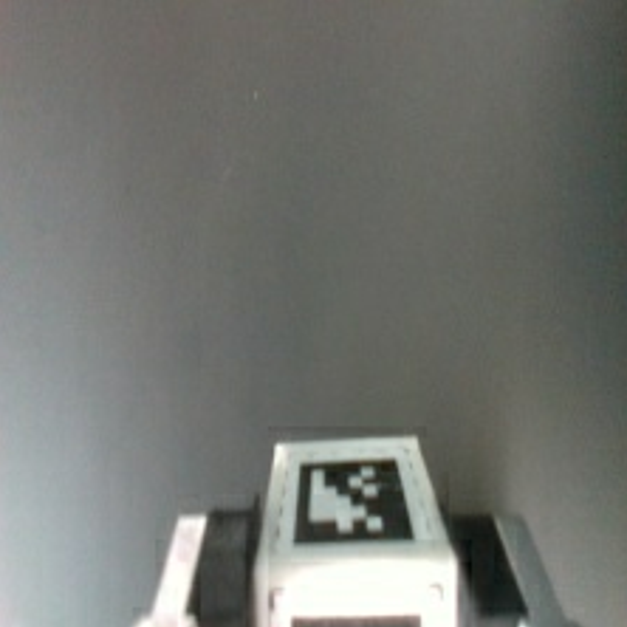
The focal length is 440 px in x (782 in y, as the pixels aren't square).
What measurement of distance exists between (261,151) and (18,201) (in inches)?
3.66

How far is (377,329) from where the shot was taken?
184 millimetres

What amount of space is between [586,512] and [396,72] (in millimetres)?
138

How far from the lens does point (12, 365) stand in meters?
0.179

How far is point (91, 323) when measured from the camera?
0.178 meters

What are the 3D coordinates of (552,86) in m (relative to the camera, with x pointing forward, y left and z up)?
(0.175, -0.094, 0.050)

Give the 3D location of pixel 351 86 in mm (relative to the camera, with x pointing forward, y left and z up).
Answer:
(172, -15, 49)

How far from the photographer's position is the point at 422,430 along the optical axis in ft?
0.623

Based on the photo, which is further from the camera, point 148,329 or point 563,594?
point 563,594

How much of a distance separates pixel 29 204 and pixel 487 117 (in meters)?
0.178

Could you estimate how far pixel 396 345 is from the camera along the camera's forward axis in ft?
0.607

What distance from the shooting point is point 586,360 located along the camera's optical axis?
18.9 cm

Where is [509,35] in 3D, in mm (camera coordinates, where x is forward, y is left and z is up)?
(172, -76, 61)

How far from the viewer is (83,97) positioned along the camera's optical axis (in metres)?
0.168

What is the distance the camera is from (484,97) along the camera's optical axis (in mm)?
175

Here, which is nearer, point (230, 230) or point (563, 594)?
point (230, 230)

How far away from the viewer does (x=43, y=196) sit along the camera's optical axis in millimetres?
172

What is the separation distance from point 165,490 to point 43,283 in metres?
0.066

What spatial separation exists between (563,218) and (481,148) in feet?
0.127

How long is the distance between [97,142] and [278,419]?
92mm
